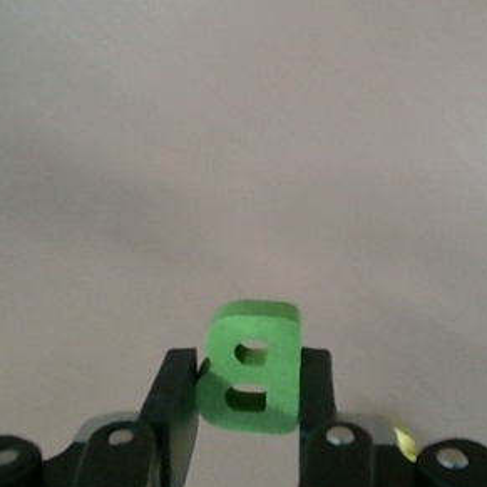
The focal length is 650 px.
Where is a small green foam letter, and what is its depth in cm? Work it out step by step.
Position in the image: (250, 380)
Edge pixels: (246, 430), (251, 299)
Apparent span = √((251 - 246)² + (430 - 299)²) = 131 px
True span ≈ 3.0 cm
Distance from the camera = focal length × true span / apparent span = 650 × 3.0 / 131 = 14.9 cm
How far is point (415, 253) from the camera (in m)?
0.27
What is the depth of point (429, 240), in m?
0.26
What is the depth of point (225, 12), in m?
0.26
